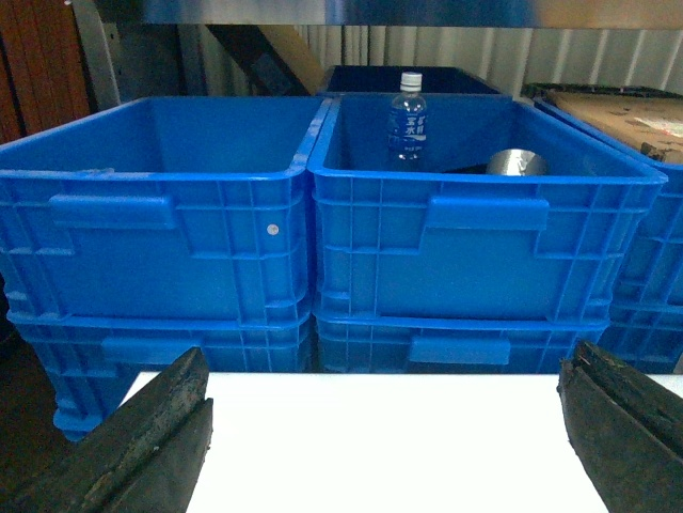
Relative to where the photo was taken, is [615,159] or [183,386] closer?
[183,386]

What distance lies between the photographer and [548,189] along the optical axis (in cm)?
36.8

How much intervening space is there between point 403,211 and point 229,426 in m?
0.254

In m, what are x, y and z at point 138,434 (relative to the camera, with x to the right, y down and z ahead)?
(-0.038, 0.030, 0.077)

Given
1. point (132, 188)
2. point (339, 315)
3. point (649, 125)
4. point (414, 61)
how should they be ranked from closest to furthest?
point (132, 188), point (339, 315), point (649, 125), point (414, 61)

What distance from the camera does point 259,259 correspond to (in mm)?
390

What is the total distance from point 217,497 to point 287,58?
112.3cm

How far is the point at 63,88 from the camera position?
0.855 m

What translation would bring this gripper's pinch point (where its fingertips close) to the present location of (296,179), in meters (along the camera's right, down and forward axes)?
(-0.053, -0.097, 0.262)

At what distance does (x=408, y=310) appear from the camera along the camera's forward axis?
1.463ft

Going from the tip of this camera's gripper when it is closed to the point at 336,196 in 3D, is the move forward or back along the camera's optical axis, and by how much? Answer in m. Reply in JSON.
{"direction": "forward", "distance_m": 0.280}

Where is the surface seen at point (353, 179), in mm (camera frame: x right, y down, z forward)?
(4, -75, 368)

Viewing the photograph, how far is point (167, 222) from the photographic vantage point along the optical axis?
368mm

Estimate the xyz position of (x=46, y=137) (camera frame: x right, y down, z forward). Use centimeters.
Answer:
(-33.7, -14.5, 47.7)

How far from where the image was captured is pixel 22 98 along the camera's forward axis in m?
0.819

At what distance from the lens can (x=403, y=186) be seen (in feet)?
1.218

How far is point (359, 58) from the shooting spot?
1.724 meters

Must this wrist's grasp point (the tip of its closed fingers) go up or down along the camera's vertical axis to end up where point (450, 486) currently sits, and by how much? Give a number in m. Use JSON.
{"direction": "down", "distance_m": 0.155}

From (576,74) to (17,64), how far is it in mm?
1955

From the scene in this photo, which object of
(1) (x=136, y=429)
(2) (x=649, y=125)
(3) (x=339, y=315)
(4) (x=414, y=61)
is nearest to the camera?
(1) (x=136, y=429)

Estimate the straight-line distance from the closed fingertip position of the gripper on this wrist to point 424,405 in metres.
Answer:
0.341

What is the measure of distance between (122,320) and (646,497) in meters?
0.459

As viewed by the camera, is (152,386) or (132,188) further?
(132,188)

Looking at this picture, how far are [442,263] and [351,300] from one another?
0.099m

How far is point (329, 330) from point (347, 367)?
5.4 cm

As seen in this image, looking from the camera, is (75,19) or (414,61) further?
(414,61)

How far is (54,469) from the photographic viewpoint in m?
0.071
